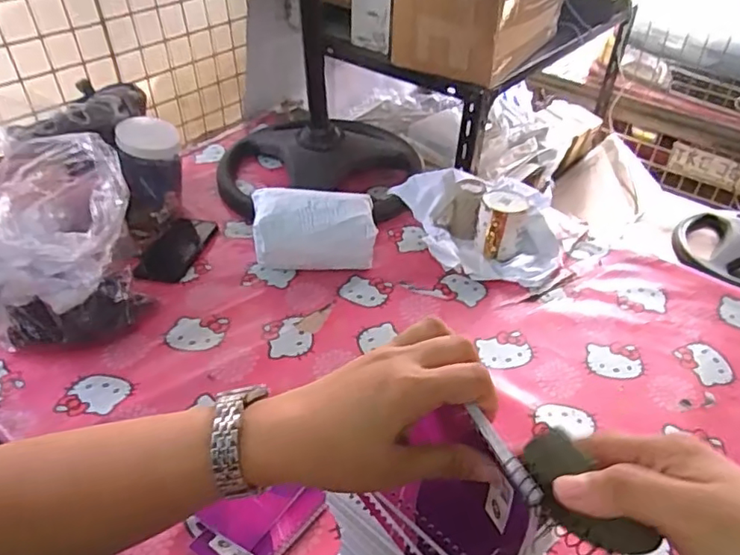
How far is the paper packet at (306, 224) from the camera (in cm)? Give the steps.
Edge pixels: (252, 229), (377, 229)
Physical size: about 20.4 cm
Apparent size = 377 - 252 = 125 px
Focal length: about 570 px
Depth = focal length * physical size / apparent size = 570 * 20.4 / 125 = 93.0 cm
